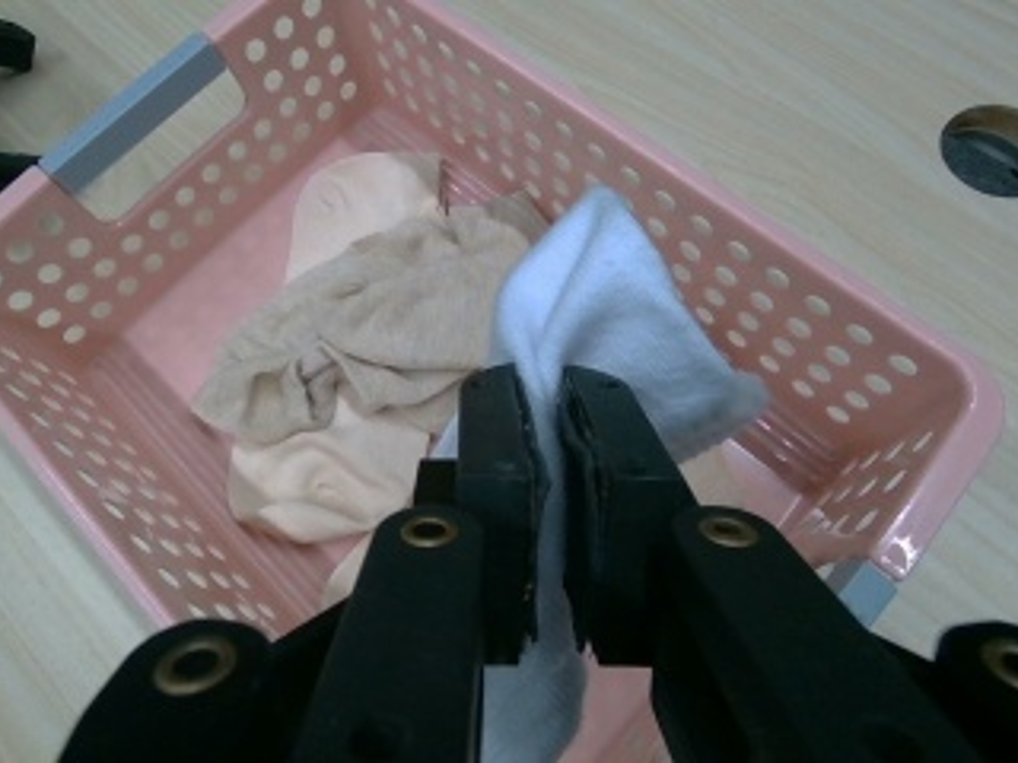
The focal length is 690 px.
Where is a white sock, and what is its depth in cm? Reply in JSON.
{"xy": [612, 309], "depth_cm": 12.7}
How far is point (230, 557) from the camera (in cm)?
26.5
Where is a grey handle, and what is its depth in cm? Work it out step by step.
Position in the image: (135, 109)
Edge pixels: (58, 179), (215, 44)
Size in the image = √((215 − 58)² + (179 − 44)²) = 207 px
Physical size ≈ 7.7 cm
Distance from the camera = focal length × physical size / size in the image = 690 × 7.7 / 207 = 25.7 cm
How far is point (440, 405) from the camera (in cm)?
27.5
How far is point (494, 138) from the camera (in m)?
0.287
